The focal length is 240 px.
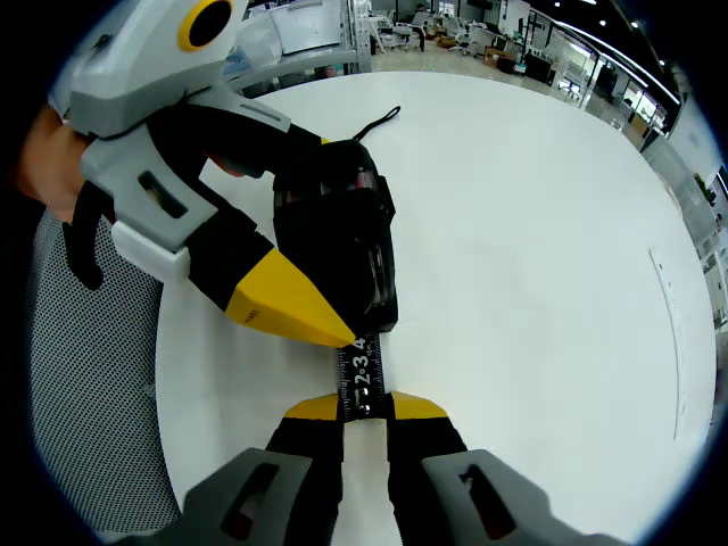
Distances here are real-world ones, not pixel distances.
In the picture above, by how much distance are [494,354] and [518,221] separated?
11.2cm

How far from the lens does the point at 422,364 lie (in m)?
0.129

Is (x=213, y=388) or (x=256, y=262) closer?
(x=256, y=262)

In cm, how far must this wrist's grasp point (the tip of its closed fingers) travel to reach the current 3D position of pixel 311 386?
3.7

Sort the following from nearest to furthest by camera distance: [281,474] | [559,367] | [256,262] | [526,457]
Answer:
[281,474] < [256,262] < [526,457] < [559,367]

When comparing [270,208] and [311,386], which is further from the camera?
[270,208]

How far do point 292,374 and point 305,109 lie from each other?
0.322 meters

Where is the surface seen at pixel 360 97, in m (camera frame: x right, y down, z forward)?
(-0.011, -0.259, 0.267)

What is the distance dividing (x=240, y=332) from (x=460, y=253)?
15.9 centimetres

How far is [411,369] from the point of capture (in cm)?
12.9

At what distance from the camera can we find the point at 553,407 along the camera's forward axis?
0.107 metres

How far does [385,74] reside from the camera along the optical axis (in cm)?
31.4

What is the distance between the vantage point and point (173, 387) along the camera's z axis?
0.416 feet

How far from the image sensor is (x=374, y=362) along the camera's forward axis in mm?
119

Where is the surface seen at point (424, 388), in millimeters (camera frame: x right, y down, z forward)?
(32, 61, 124)

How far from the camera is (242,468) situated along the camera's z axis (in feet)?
0.149

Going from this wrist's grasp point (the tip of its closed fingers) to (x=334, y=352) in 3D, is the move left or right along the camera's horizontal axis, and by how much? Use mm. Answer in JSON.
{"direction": "left", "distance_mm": 23}

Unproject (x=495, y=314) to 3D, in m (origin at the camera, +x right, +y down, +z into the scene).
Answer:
(0.082, 0.021, 0.138)

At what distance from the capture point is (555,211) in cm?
17.0

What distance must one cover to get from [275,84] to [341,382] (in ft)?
6.177

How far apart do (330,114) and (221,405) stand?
323 mm

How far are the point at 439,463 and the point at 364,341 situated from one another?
0.077 metres

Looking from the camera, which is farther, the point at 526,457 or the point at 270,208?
the point at 270,208

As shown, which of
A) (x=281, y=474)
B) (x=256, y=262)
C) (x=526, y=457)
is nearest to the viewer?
(x=281, y=474)

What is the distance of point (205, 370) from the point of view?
0.436ft

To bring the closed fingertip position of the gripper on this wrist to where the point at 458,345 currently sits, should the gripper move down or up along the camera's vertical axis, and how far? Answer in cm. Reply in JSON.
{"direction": "up", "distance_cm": 2.4}

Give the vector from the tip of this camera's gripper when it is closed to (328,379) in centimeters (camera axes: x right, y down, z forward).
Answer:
(-2.7, -0.5, 0.4)
